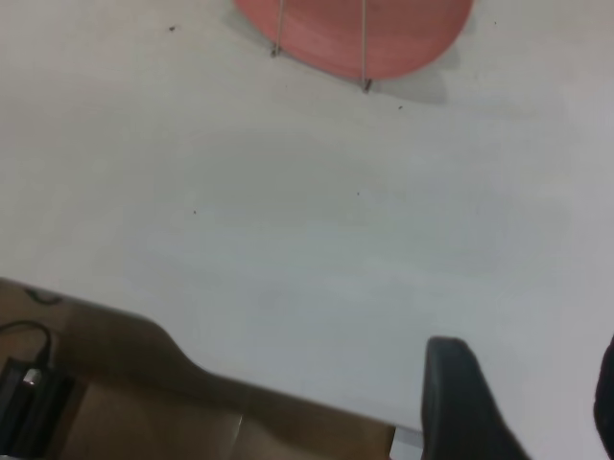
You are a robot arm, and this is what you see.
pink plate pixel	(321, 29)
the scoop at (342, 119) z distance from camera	Scoop not found
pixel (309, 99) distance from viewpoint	47.5 centimetres
